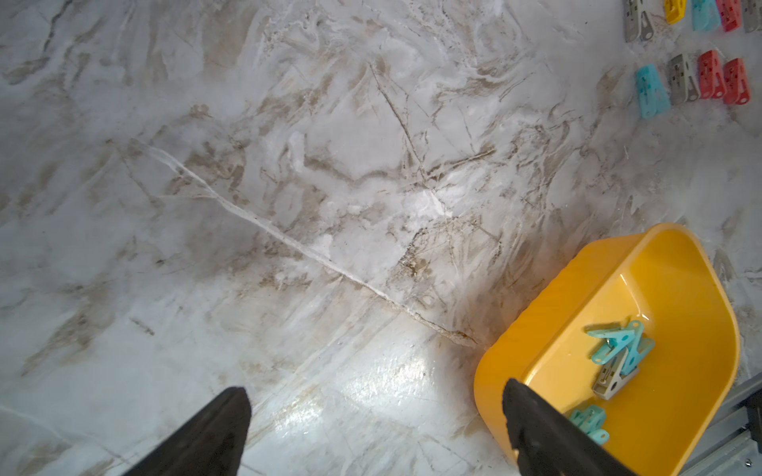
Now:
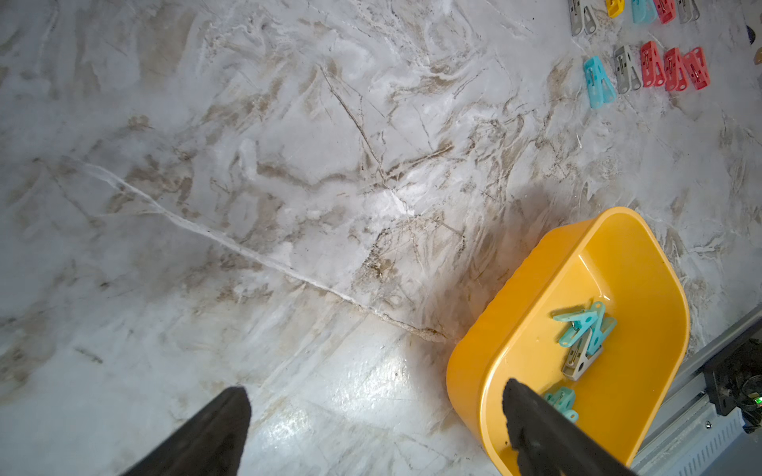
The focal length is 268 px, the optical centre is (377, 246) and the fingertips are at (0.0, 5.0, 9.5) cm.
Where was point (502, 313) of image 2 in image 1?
[535, 323]
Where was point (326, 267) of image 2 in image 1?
[363, 262]
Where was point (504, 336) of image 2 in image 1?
[540, 349]
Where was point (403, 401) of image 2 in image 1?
[429, 402]
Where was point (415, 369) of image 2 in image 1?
[443, 371]
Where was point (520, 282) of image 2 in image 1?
[556, 293]
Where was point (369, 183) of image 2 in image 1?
[409, 182]
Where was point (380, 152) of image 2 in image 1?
[422, 152]
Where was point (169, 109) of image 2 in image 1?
[227, 99]
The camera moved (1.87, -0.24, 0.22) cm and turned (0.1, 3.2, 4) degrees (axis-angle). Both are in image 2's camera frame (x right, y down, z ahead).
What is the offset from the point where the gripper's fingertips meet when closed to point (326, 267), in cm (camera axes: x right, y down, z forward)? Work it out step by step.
In image 1: (363, 262)
Lens distortion: small
Without the rotation = (363, 262) rotated by (-0.1, -3.2, -4) degrees = (349, 264)
Shift in x = 349 - 326 = 23 px
Pixels from centre = 349 - 377 = -28 px
Depth = (focal length * move right - pixels from centre * move ahead) / shift = (268 * 1.87 - (-28) * 0.22) / 23 = (501.16 - (-6.16)) / 23 = 507.32 / 23 = 22.1 cm
Right of the camera ≈ -4.1 cm
Down from the camera ≈ 1.6 cm
Offset = (right, down, depth) - fingertips = (-4.1, 1.6, 22.1) - (0.0, 5.0, 9.5) = (-4.1, -3.4, 12.6) cm
Would the fingertips close on that exact spot? no
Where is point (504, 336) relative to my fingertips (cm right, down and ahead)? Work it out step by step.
In image 1: (540, 349)
Lens distortion: small
Without the rotation = (540, 349) rotated by (-0.1, -3.2, -4) degrees = (527, 335)
Shift in x = 527 - 504 = 23 px
Pixels from centre = 527 - 377 = 150 px
Depth = (focal length * move right - pixels from centre * move ahead) / shift = (268 * 1.87 - 150 * 0.22) / 23 = (501.16 - 33) / 23 = 468.16 / 23 = 20.4 cm
Right of the camera ≈ 9.7 cm
Down from the camera ≈ 6.4 cm
Offset = (right, down, depth) - fingertips = (9.7, 6.4, 20.4) - (0.0, 5.0, 9.5) = (9.7, 1.4, 10.9) cm
Would the fingertips close on that exact spot? no
